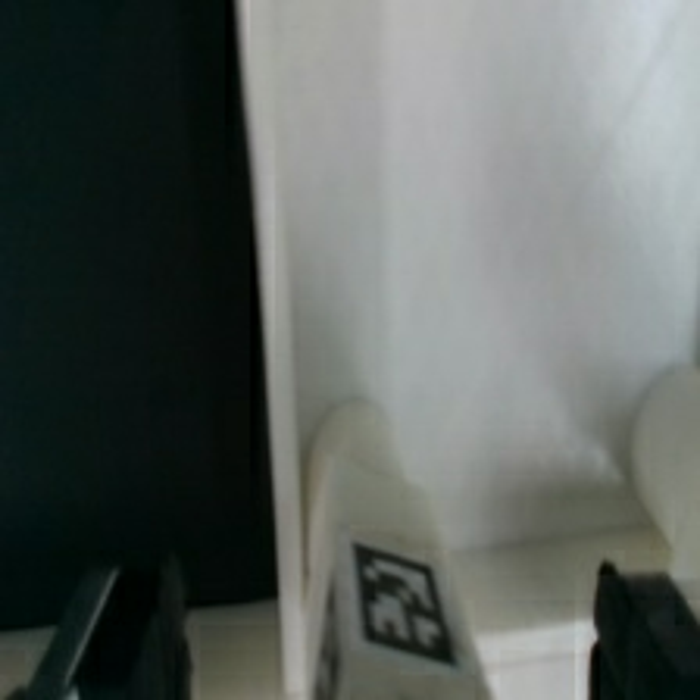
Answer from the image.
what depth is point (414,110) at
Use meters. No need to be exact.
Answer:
It's about 0.15m away.
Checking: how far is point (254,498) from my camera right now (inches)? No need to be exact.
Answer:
The depth is 7in.
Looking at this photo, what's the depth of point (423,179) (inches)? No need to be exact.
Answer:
It's roughly 6in from the lens.
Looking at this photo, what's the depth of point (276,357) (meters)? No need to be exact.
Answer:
I'd say 0.14m.
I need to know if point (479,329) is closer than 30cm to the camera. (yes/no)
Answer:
yes
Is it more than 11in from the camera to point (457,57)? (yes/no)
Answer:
no
